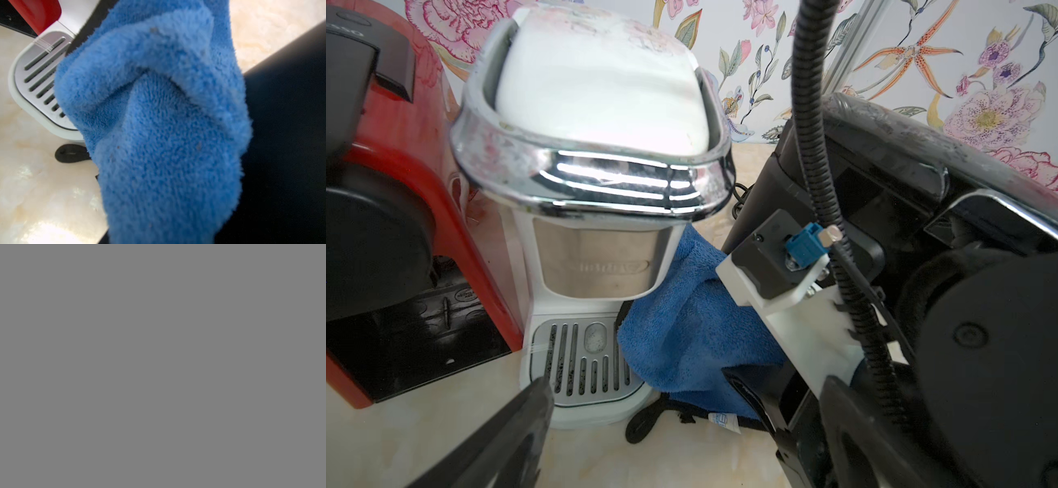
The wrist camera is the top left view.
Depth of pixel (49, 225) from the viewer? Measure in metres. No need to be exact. About 0.12 metres from the camera.
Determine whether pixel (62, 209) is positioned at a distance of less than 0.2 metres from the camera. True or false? True.
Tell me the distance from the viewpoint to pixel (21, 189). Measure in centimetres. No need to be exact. Depth: 12 centimetres.
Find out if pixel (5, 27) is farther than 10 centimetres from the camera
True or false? True.
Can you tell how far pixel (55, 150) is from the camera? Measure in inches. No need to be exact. 5 inches from the camera.
